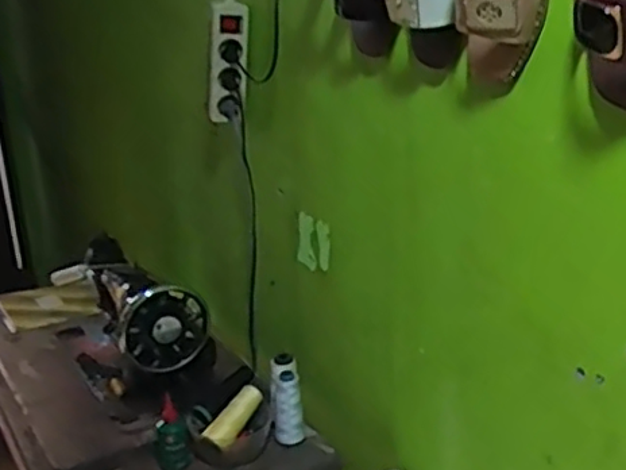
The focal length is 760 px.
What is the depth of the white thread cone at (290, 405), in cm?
118.6
